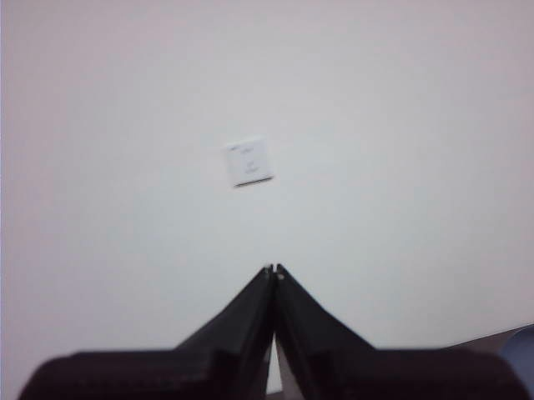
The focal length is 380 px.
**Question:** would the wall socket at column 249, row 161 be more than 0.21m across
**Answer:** no

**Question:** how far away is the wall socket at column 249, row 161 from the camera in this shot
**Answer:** 85.8cm

